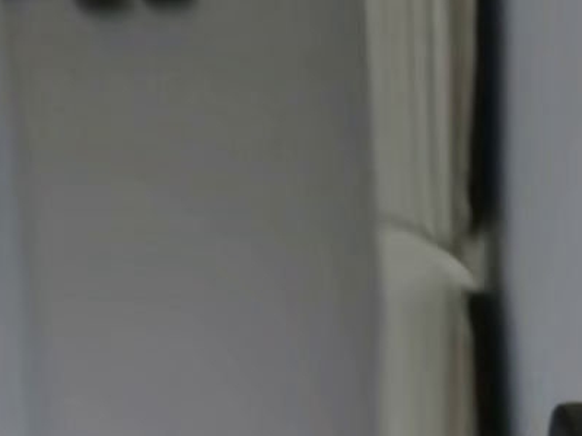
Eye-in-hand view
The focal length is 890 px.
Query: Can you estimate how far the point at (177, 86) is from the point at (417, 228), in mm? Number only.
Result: 484
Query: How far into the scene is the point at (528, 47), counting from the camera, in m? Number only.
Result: 0.972
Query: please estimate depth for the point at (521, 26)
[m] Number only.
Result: 0.994
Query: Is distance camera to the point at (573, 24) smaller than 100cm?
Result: Yep.
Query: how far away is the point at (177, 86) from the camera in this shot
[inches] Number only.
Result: 55.2
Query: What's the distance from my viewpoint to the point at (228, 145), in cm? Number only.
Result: 138.4
